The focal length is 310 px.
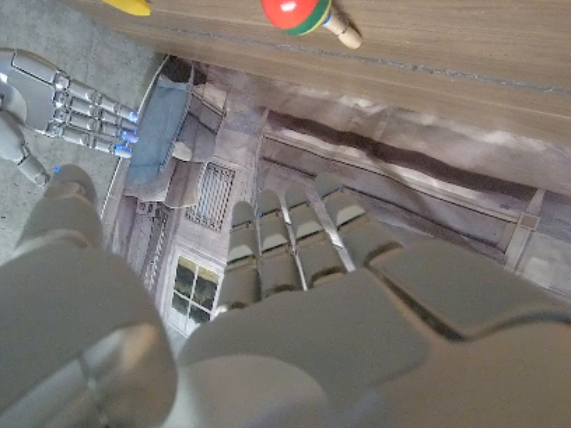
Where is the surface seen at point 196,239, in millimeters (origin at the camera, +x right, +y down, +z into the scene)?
(-293, 78, 992)

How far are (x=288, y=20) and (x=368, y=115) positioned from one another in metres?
0.51

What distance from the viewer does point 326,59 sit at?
1.781 ft

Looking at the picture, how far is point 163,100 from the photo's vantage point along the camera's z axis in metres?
1.00

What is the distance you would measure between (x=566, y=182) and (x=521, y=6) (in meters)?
0.49

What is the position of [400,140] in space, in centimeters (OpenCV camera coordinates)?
(24.3, -14.4, 71.1)

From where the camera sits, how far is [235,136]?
924mm

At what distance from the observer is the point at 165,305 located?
1.06 m

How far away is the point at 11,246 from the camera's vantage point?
0.84 meters

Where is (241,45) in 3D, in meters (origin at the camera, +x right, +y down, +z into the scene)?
(-0.091, -0.306, 0.620)

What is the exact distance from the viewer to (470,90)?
18.70 inches

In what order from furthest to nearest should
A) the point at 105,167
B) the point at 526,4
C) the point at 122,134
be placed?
the point at 105,167
the point at 122,134
the point at 526,4

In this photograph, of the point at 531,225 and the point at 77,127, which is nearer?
the point at 77,127

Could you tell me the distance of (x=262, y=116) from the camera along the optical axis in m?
0.84

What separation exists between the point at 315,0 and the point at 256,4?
0.18m

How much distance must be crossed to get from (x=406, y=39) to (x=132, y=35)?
33.14 inches

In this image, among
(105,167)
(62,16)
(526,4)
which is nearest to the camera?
(526,4)

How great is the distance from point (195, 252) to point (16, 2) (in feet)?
2.44

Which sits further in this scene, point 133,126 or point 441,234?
point 441,234

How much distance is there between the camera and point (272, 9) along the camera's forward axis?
0.881 feet

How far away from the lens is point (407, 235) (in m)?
0.70

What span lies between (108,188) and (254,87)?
627mm

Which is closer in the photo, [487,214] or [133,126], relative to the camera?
[133,126]
